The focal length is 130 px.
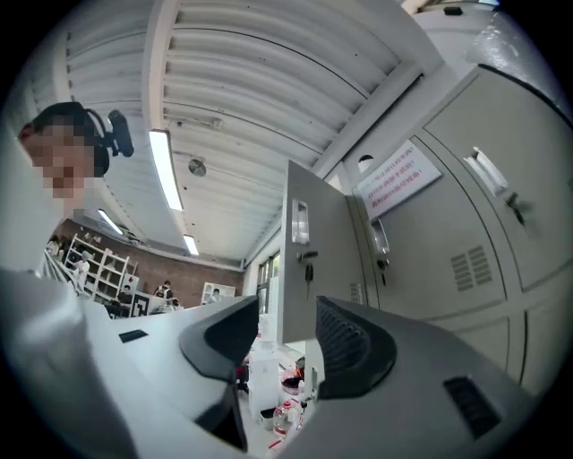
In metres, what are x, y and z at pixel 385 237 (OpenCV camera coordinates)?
(0.245, 0.015, 0.294)

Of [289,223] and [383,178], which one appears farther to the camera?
[383,178]

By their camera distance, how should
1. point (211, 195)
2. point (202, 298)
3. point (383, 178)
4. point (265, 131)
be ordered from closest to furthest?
point (383, 178), point (265, 131), point (211, 195), point (202, 298)

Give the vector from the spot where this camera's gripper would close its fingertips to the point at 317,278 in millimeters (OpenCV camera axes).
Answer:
(61, 33, 127)

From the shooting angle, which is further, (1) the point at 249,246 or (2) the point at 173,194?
(1) the point at 249,246

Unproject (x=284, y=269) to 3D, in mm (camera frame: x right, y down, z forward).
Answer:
(-5, 60, 206)

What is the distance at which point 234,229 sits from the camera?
2862 millimetres

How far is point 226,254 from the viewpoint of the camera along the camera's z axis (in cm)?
427.2

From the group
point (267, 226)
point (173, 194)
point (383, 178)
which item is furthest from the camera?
point (267, 226)

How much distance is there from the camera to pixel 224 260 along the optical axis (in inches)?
177.52

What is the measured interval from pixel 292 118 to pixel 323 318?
4.877ft

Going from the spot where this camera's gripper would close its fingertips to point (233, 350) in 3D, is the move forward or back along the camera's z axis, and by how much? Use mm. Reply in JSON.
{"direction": "back", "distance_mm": 45}

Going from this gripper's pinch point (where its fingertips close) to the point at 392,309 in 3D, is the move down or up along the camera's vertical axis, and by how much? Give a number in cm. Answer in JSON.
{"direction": "down", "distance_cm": 11.9}

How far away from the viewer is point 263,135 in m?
1.21

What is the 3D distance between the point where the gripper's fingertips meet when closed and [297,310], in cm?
10.6

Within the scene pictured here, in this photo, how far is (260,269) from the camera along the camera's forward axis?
412.4 cm

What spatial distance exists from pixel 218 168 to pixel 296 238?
5.834 ft

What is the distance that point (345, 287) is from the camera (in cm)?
26.8

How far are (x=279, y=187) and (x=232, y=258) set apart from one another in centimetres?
376.5

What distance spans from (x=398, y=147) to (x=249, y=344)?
0.50 m

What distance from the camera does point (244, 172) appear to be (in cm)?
161.6

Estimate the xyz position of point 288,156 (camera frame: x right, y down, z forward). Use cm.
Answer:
(1.6, -84.7, 142.5)

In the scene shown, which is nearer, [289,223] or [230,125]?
[289,223]

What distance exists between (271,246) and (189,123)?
246.3 centimetres

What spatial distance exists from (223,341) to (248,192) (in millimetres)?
2046

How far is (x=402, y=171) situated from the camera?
0.27 metres

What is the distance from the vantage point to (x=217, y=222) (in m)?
2.64
